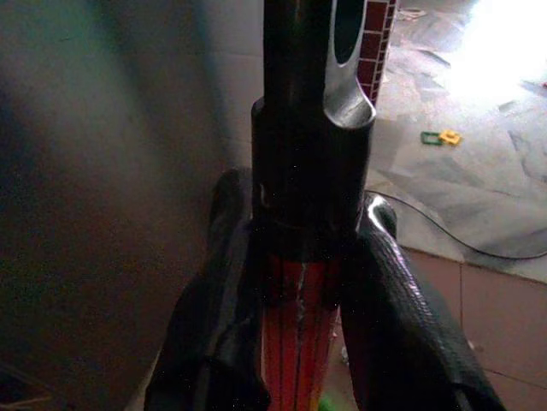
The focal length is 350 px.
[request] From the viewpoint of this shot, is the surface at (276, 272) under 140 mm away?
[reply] Yes
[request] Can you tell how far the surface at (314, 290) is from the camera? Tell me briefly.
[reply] Somewhere near 83 mm.
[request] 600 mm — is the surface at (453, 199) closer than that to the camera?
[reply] No
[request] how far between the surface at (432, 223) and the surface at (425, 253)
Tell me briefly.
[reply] They're about 117 mm apart.
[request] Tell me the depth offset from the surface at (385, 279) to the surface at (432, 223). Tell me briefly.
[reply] Roughly 961 mm.
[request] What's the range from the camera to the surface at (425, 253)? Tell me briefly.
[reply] 961 mm or so.
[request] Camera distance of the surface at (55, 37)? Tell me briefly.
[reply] Around 396 mm.
